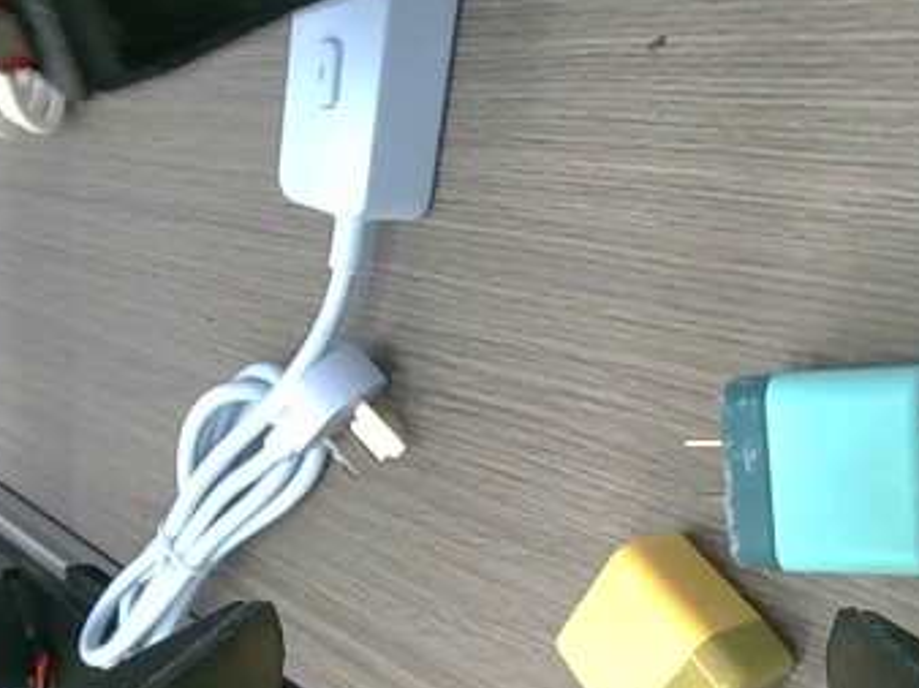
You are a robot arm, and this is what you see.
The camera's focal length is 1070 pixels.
Q1. If rows were numbered upward starting from the bottom edge, which of the teal square plug seen at (846, 463) or the yellow square plug seen at (670, 654) would be in a lower-numbered row? Format: JSON
A1. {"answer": "the yellow square plug"}

Q2. Turn this photo 90° to the right: does the teal square plug seen at (846, 463) end up below or above the yellow square plug seen at (670, 654)? Format: JSON
A2. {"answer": "below"}

Q3. From the camera's view, which way should the gripper move to get away from the teal square plug seen at (846, 463): right or left? Format: JSON
A3. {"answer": "left"}

